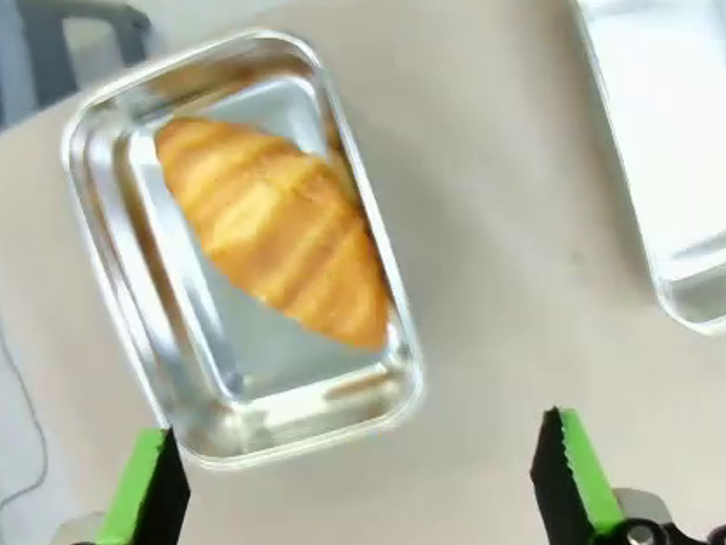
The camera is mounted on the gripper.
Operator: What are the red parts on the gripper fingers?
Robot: They're green, not red.
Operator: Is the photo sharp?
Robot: No, it's rather blurry.
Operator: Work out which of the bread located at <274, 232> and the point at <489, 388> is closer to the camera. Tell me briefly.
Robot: Should be the bread located at <274, 232>.
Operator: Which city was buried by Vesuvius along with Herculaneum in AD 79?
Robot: Pompeii was buried by the eruption of Vesuvius in AD 79.
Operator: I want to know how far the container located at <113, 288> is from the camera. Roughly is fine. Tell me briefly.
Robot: Maybe 27 centimeters.
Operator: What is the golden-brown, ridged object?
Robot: A croissant
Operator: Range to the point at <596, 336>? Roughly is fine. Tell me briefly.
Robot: 32 centimeters from the camera.
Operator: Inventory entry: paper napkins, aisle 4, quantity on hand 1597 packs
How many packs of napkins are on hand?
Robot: 1597 packs
